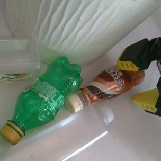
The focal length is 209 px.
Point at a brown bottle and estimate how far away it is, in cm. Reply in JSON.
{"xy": [105, 86], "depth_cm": 36.4}
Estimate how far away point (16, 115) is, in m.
0.29
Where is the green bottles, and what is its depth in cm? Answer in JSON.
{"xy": [44, 101], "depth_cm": 29.4}
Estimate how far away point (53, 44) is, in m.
0.33
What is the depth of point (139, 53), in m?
0.32
